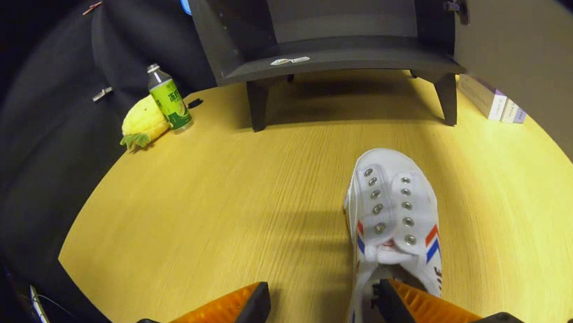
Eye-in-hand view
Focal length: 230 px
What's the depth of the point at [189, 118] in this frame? around 0.521 meters
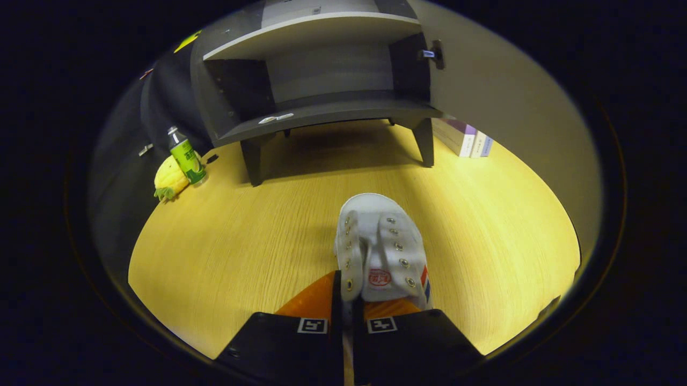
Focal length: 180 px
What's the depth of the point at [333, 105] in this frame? around 0.238 meters
